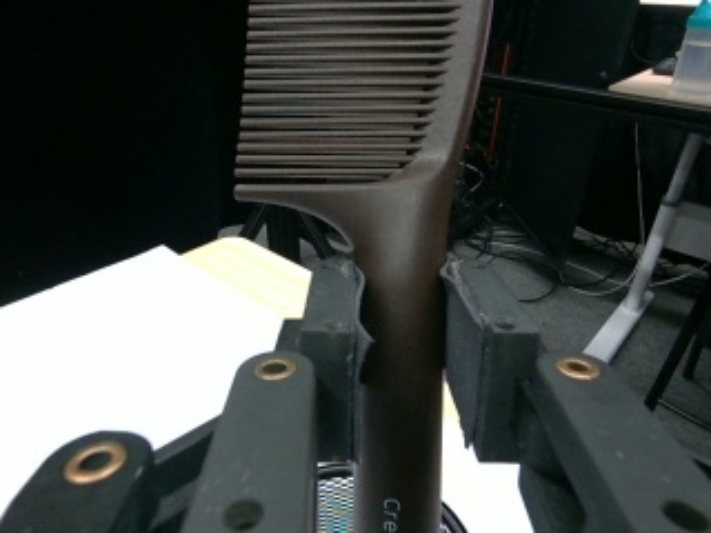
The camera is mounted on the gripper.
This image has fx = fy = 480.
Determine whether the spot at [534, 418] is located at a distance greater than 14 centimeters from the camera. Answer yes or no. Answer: No
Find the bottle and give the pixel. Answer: [703, 45]
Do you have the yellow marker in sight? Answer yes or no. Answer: No
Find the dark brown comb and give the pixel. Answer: [378, 145]
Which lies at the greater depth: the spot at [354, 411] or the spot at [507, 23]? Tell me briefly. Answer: The spot at [507, 23] lies farther out.
